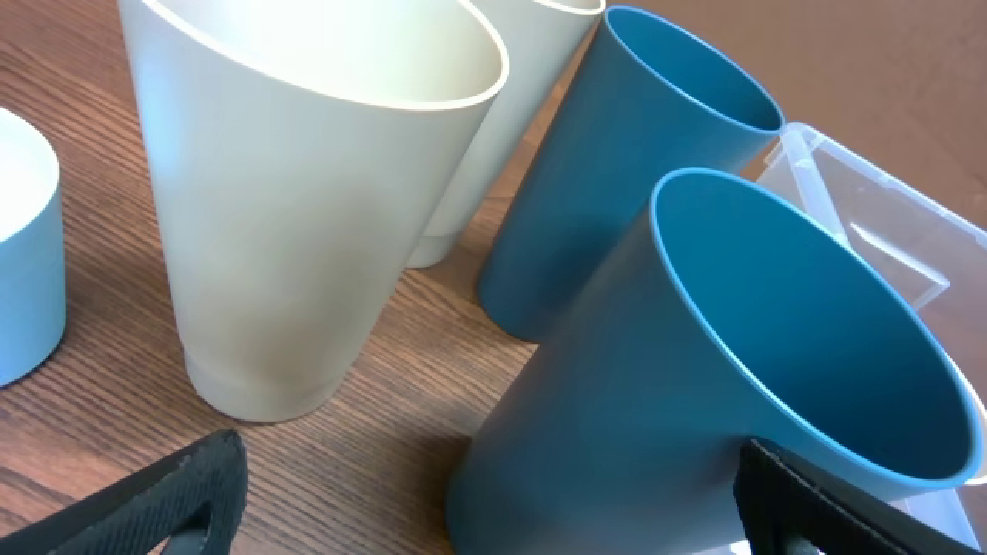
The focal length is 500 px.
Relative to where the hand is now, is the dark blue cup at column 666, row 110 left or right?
right
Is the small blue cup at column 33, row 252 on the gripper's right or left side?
left
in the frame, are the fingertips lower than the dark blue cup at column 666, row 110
yes
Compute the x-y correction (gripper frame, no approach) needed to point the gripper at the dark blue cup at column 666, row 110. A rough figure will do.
right 7 centimeters, up 5 centimeters
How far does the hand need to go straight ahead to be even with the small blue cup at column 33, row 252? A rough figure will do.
7 centimeters
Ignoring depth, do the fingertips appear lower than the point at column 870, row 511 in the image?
no
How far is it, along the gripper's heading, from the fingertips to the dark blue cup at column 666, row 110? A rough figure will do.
13 centimeters
